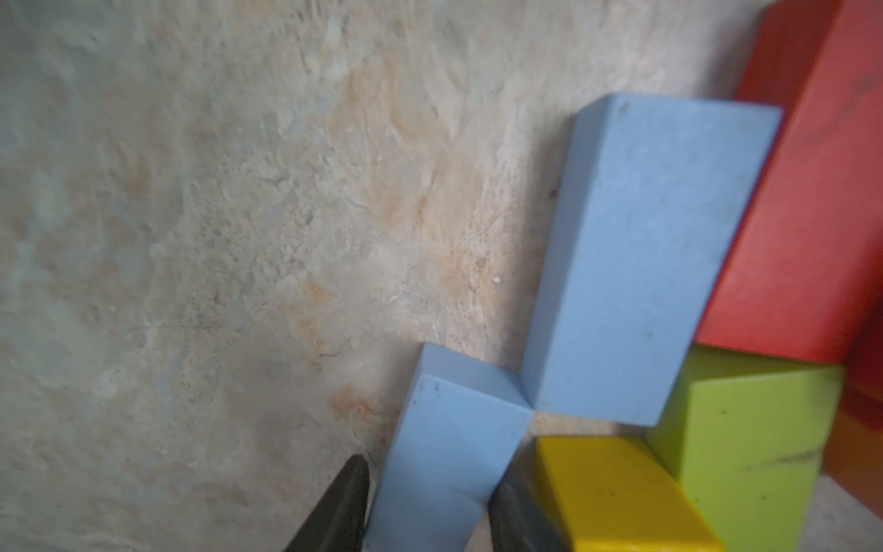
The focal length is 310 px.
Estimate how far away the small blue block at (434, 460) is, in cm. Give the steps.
Actual span ≈ 2.7 cm
Endpoints: (390, 445), (498, 482)
Span in pixels = √((498 - 390)² + (482 - 445)²) = 114 px
Depth = focal length · actual span / span in pixels = 310 · 2.7 / 114 = 7.3 cm
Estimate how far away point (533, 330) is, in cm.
7.4
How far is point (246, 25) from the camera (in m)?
0.063
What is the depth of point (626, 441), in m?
0.082
